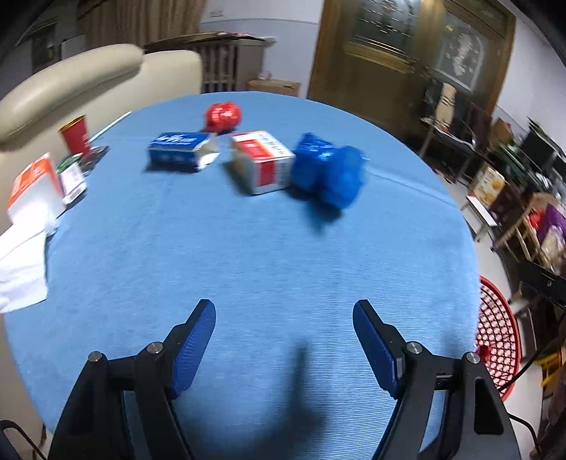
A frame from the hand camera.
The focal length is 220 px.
(1) Let me know the depth of point <318, 116>. Use centimeters. Tell me briefly.
Solution: 50.2 cm, roughly.
(2) how far away is point <323, 307> from point <270, 373>
Use centimeters. Tell me briefly.
Solution: That's roughly 6.9 cm.
(3) What distance separates point <337, 160> from the camera, in centimeters? Tell me briefly.
Solution: Point <337, 160> sits about 21.1 cm away.
(4) is point <235, 266> further away than 40 cm from cam
Solution: No.
(5) Give an estimate of the distance between the blurred blue bag at <329, 175> and point <337, 160>. Use centimeters. Tell me briefly.
Solution: Looks like 1.9 cm.
(6) how far away is the blurred blue bag at <329, 175> from the camera in this shot
Use centimeters. Tell me briefly.
Solution: I'd say 22.3 cm.
(7) Could you estimate how far point <270, 373> is from the camera, in centimeters? Tell me briefly.
Solution: That's 13.2 cm.
